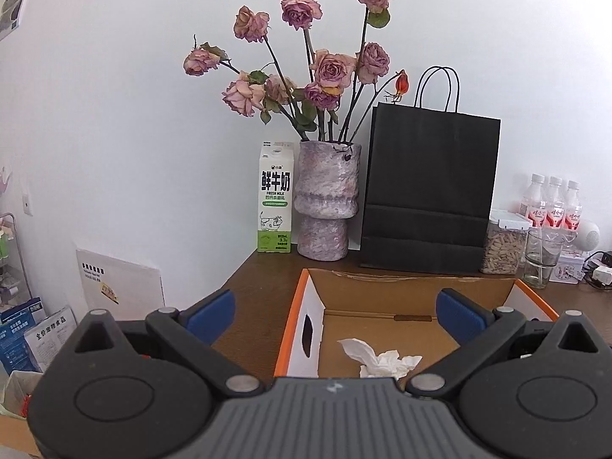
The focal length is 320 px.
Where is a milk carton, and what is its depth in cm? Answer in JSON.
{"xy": [276, 161], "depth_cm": 62.3}
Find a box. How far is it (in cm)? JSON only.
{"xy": [389, 313], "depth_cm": 44.1}
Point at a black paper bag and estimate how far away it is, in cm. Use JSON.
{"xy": [431, 167], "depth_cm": 58.6}
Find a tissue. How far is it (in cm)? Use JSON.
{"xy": [386, 364], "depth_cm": 31.1}
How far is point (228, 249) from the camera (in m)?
0.78
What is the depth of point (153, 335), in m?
0.08
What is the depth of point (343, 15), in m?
0.62
